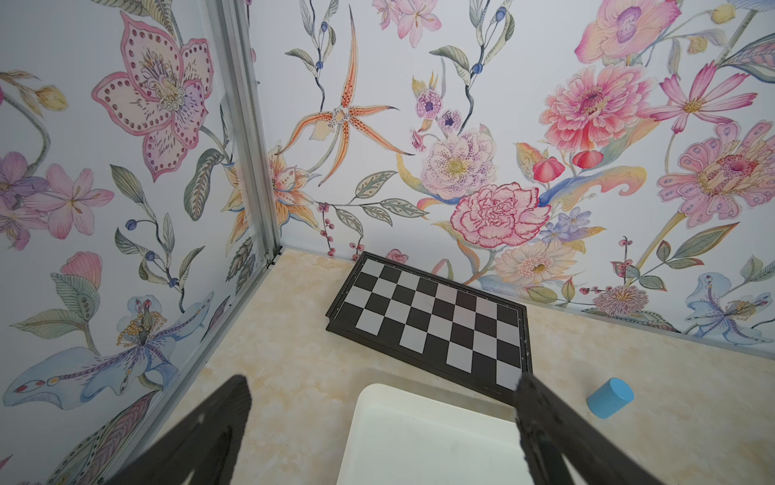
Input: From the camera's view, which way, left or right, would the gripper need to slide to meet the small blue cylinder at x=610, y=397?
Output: Right.
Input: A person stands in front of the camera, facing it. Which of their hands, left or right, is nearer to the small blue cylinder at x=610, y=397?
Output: Left.
